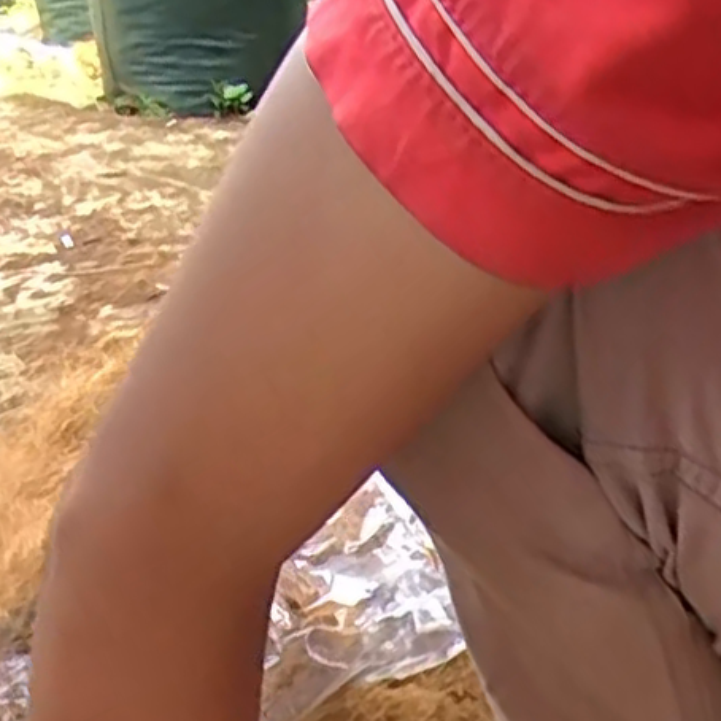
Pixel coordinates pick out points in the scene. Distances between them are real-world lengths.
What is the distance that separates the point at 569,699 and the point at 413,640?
0.337 metres

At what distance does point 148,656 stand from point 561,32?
0.190 metres

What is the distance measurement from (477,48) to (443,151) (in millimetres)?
21

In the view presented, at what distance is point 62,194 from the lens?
1.525 meters

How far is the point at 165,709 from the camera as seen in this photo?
0.901ft

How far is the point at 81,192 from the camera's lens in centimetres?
151.5

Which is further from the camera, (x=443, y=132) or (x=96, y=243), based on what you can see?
(x=96, y=243)

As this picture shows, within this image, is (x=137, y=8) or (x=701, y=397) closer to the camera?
(x=701, y=397)

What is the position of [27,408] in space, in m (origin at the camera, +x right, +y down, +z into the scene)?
(-0.342, 0.050, 0.995)

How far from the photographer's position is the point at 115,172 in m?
1.560

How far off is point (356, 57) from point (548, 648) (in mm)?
241

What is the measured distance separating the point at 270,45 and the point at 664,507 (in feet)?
5.811

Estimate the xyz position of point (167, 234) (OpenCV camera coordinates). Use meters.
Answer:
(-0.270, -0.176, 1.352)

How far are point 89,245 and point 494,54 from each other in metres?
1.254

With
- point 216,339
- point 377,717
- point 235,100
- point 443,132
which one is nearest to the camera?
point 443,132

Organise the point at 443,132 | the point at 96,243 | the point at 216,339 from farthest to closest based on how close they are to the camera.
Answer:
the point at 96,243, the point at 216,339, the point at 443,132

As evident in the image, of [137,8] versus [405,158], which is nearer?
[405,158]

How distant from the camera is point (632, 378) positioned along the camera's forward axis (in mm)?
250

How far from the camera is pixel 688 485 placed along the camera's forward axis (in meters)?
0.265

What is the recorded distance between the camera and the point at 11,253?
1367mm

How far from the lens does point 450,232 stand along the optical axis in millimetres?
201

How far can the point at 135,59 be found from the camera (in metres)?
1.733

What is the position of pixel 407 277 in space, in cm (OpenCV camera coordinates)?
(1.0, -1.8, 21.3)
